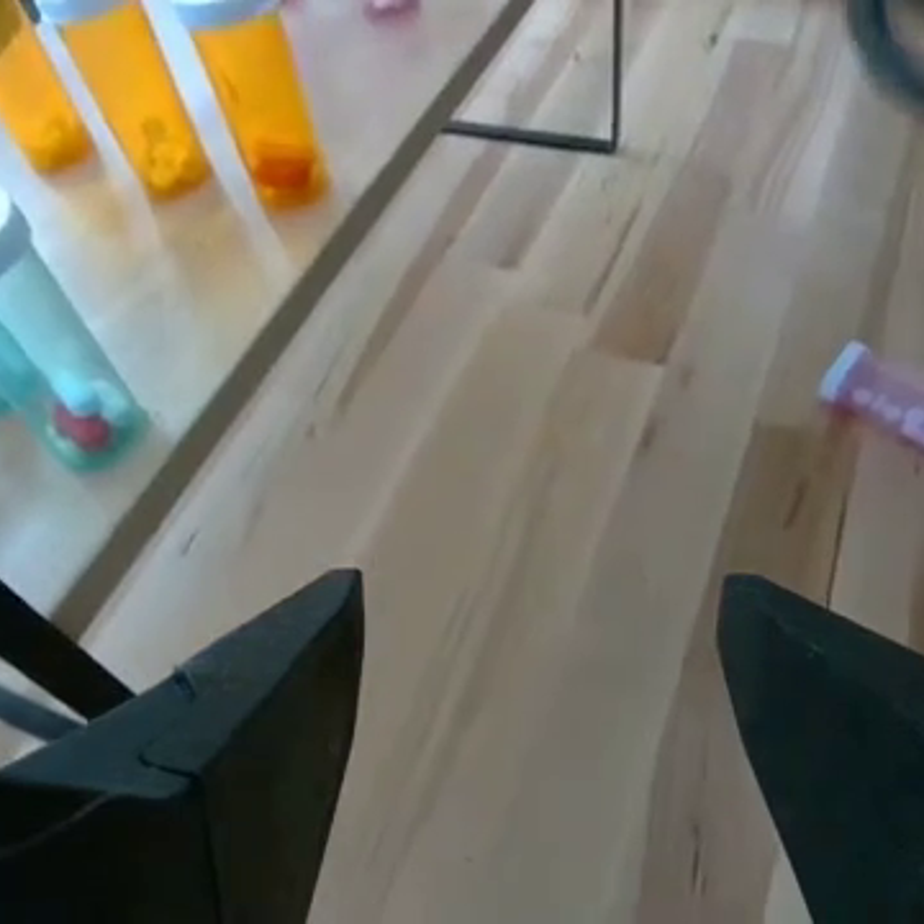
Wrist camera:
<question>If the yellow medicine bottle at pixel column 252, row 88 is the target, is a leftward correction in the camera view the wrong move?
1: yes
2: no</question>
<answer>2</answer>
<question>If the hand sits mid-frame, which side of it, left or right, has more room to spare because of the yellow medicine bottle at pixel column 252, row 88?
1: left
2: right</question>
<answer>2</answer>
